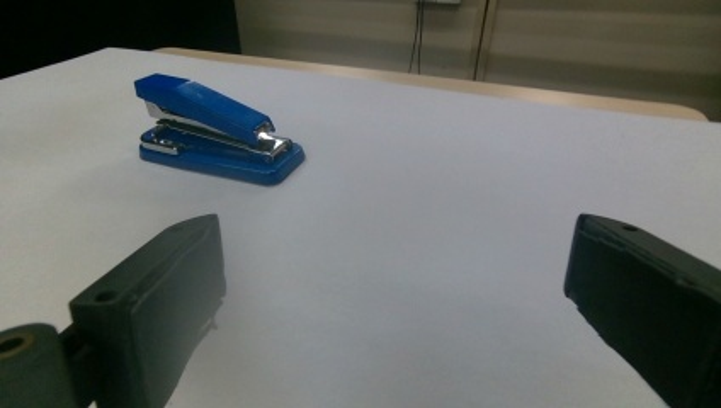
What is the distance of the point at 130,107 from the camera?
38.4cm

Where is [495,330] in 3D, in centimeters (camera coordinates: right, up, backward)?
(6.2, -5.8, -16.7)

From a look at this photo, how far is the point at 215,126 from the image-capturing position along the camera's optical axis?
0.268 metres

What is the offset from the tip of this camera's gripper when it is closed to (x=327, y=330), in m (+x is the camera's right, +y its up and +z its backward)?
(-0.024, -0.052, -0.057)

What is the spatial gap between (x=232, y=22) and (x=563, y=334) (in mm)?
1421

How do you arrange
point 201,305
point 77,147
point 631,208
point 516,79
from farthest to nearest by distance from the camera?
point 516,79
point 77,147
point 631,208
point 201,305

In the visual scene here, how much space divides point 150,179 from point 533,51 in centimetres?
141.4

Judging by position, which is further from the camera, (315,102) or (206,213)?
(315,102)

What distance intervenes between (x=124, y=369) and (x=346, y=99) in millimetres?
356

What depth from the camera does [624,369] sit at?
0.151m

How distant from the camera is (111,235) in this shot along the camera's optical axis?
22.4cm

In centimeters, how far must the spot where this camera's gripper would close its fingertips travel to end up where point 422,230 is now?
11.4

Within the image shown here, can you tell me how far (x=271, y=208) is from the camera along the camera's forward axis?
243 mm

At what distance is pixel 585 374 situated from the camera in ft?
0.490

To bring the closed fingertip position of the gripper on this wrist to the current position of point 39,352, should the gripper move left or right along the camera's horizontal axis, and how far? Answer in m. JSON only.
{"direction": "left", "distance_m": 0.052}

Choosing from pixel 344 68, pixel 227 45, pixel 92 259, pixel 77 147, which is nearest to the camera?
pixel 92 259

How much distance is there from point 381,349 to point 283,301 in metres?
0.054

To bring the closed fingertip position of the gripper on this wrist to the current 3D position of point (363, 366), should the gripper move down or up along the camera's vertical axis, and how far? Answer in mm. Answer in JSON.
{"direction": "down", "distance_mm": 62}

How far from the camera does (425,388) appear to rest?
147mm

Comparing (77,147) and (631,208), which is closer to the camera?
(631,208)

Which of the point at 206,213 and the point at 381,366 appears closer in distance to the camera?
the point at 381,366

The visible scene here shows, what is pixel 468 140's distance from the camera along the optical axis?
1.015 feet

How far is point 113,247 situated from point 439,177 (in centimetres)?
21.3

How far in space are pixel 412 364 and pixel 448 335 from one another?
0.072 feet

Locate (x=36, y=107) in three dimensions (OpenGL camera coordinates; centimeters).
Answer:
(-34.4, 10.2, -39.1)

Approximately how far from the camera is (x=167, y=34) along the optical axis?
3.468ft

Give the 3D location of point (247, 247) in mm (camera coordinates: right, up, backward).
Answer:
(-65, -25, -214)
